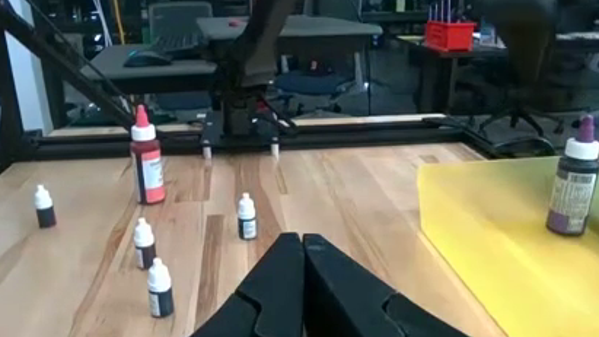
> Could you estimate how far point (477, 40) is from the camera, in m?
2.511
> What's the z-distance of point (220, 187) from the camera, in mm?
589
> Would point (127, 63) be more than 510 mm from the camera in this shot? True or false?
True
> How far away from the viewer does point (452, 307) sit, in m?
0.370
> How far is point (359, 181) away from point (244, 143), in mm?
204
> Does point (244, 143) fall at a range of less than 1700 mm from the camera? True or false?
True
